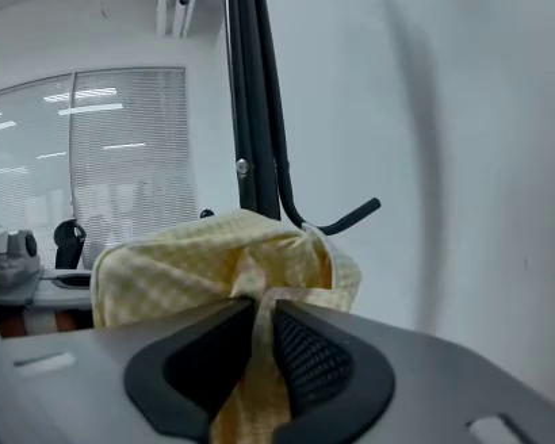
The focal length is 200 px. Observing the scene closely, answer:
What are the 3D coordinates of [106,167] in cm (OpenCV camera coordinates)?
(-145.3, -43.6, 138.1)

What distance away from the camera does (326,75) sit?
531 millimetres

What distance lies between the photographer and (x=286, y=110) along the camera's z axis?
2.487 ft

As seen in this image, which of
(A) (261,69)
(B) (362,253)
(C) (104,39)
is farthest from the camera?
(C) (104,39)

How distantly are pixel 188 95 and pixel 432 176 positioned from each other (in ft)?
6.523

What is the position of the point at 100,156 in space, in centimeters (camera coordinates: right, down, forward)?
(-150.3, -52.6, 134.6)

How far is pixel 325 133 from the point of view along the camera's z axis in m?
0.600

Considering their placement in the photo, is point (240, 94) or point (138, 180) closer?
point (240, 94)

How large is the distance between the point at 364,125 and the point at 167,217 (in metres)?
1.697

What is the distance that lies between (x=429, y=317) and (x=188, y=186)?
1.816 metres

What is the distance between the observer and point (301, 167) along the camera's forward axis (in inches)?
29.64

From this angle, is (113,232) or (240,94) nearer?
(240,94)

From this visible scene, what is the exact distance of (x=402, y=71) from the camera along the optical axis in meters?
0.337

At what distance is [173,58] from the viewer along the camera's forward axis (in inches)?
57.71

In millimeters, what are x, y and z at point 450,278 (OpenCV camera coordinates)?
(356, 124, 353)

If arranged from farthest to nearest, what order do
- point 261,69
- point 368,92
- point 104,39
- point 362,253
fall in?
point 104,39 → point 362,253 → point 368,92 → point 261,69

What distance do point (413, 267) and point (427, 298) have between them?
3.12 inches

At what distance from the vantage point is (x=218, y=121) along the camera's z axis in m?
1.680

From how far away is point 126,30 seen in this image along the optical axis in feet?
3.905

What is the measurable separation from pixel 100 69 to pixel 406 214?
244.0 cm

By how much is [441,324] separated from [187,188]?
6.063ft

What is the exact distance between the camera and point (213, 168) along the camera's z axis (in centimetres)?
175.7

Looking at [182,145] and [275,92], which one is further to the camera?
[182,145]
